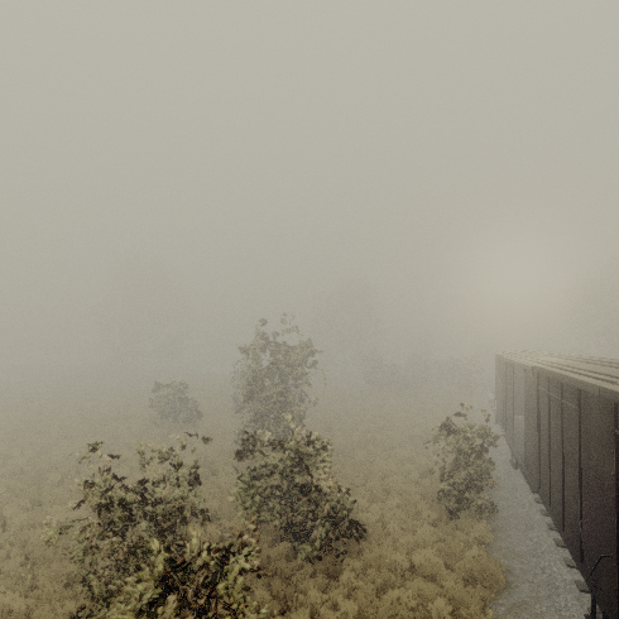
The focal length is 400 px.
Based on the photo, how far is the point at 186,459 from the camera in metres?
17.7

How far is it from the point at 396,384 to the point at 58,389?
3377 centimetres

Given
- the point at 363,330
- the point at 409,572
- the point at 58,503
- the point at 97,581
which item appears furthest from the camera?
the point at 363,330

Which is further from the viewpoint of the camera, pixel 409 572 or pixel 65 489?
pixel 65 489

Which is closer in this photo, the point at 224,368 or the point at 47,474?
the point at 47,474

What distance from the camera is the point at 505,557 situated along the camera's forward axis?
10607 mm

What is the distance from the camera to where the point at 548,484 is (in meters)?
10.1

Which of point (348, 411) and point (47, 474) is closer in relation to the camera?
point (47, 474)

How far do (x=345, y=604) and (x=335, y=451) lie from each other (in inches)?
449

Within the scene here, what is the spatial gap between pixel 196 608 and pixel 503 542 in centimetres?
958

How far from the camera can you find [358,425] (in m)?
26.6

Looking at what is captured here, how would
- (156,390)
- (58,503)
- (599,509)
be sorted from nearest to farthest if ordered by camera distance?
1. (599,509)
2. (58,503)
3. (156,390)

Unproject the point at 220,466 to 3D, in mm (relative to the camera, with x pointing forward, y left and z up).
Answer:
(17502, 3898, -6914)

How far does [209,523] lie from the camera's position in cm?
1286

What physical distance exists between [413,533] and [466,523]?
176 centimetres

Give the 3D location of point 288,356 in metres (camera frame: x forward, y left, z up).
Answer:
(18.91, 1.00, -2.29)

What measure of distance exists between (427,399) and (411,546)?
89.9 ft

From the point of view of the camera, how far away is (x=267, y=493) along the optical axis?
404 inches

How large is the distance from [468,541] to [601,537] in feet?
19.1

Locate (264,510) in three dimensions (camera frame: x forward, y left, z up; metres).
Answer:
(10.13, 1.14, -5.12)

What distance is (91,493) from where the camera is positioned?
7.53 meters
